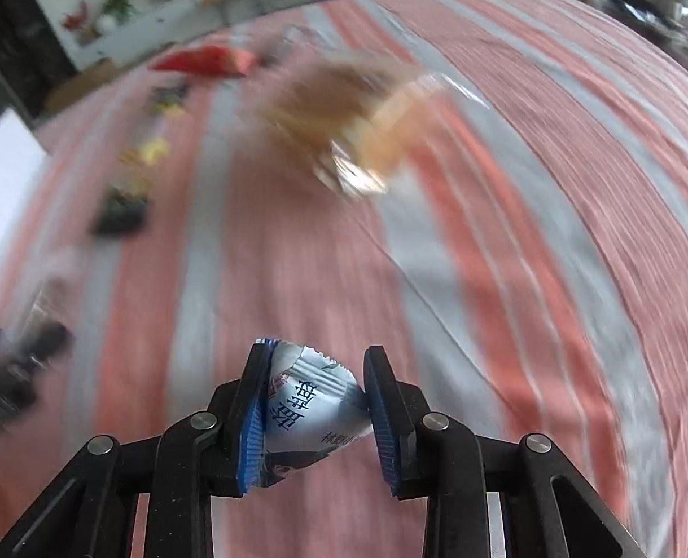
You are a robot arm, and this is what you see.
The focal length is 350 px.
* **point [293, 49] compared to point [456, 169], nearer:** point [456, 169]
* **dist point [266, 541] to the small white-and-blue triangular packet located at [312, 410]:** 67 mm
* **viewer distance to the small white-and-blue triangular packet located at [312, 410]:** 89 mm
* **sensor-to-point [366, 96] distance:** 148 mm
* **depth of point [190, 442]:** 64 mm
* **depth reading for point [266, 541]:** 101 mm
